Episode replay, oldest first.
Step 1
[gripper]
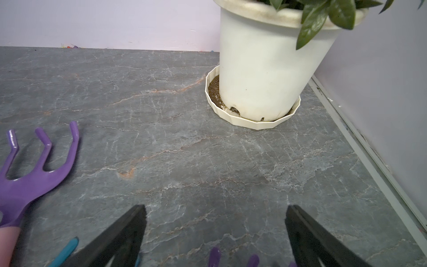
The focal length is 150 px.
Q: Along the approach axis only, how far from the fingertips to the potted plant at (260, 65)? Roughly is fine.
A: About 11 cm.
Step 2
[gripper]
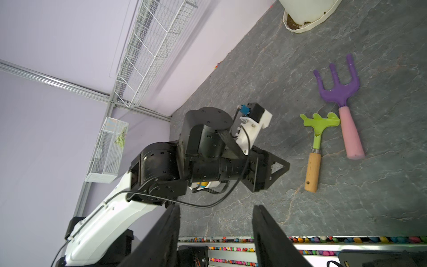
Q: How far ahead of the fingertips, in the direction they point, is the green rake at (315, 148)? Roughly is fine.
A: About 23 cm.
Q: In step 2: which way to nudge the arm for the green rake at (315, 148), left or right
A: Right.
